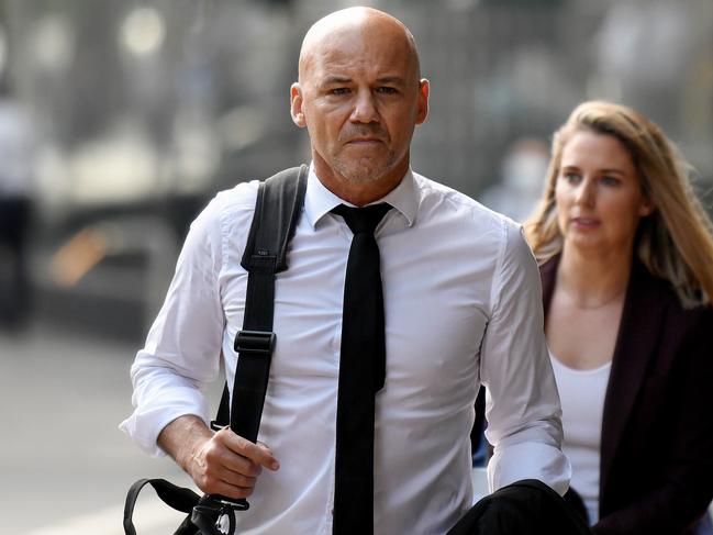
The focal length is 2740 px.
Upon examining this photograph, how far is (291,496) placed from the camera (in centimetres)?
505

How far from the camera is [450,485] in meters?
5.16

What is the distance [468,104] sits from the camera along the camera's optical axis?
69.3ft

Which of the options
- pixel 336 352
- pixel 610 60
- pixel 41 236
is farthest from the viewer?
pixel 41 236

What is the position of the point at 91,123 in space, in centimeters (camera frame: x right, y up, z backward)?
(-230, 125, -2383)

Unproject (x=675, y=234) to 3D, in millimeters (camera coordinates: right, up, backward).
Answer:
(881, 91, -7582)

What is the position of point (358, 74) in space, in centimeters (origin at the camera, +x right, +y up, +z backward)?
(0, 35, -495)

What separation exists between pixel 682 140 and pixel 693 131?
149 millimetres

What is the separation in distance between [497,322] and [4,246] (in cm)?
1950

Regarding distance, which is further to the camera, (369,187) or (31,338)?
(31,338)

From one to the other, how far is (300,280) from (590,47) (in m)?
15.9

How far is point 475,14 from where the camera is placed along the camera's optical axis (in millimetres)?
20859

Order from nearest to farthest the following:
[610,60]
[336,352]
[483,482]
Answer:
[336,352]
[483,482]
[610,60]

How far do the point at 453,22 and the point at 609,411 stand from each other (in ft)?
45.4

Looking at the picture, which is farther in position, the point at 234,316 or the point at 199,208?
the point at 199,208

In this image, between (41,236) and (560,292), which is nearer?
(560,292)

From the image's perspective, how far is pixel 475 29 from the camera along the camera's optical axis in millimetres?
20937

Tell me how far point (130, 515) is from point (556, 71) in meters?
16.2

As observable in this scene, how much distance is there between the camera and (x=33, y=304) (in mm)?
24532

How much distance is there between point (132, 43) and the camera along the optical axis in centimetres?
2281

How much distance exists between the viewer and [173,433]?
5.08 metres

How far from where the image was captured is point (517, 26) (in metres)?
20.9

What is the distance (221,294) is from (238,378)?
0.92 ft
